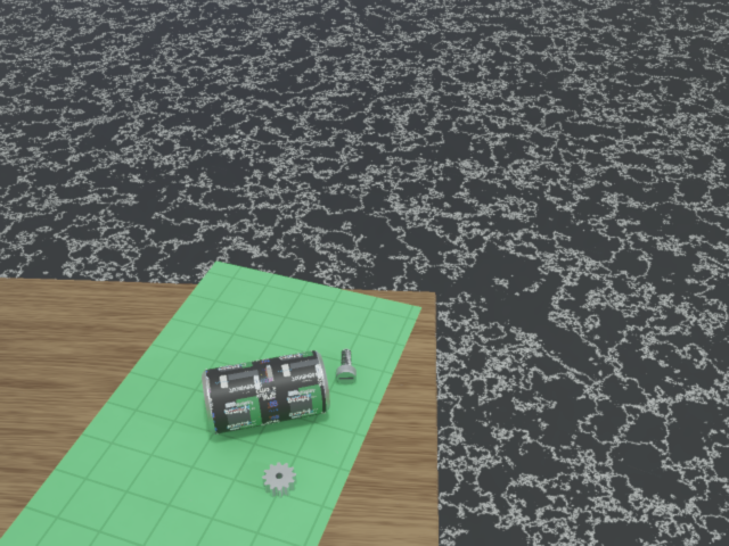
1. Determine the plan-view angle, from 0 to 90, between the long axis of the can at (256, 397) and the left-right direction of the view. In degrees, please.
approx. 14 degrees
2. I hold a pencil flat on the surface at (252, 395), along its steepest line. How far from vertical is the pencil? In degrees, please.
approx. 46 degrees
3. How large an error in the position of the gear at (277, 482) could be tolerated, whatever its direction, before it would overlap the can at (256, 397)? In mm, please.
approx. 45 millimeters
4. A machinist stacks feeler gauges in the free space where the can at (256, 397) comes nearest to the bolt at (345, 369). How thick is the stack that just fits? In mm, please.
approx. 16 millimeters
